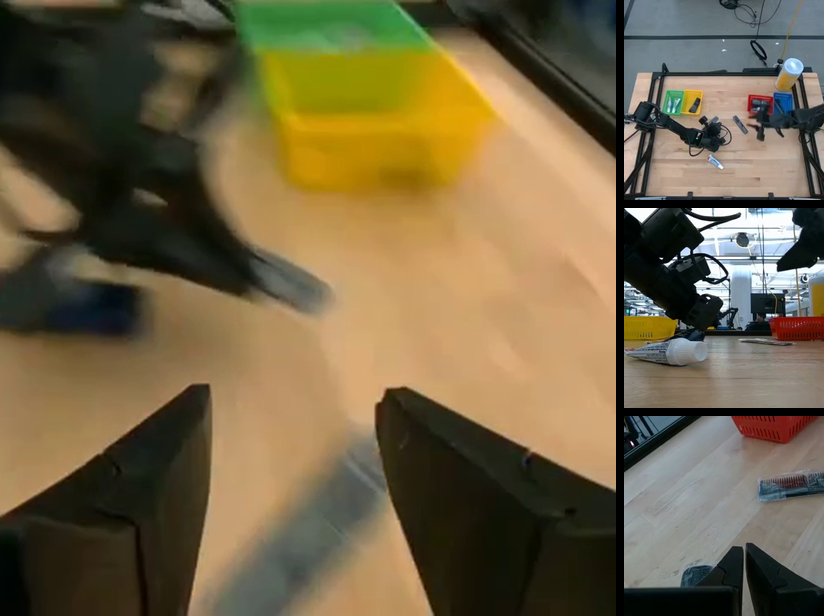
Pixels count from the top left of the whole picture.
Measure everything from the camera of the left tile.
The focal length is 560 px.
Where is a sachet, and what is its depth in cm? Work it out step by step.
Location: (305, 515)
Opposite edges: (283, 517), (333, 563)
Size in the image = sqrt((333 - 283)**2 + (563 - 517)**2) = 68 px
Actual size ~ 2.8 cm
Depth = focal length * actual size / size in the image = 560 * 2.8 / 68 = 23.1 cm
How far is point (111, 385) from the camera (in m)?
0.293
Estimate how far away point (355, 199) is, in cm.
40.5
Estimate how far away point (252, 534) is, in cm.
24.6
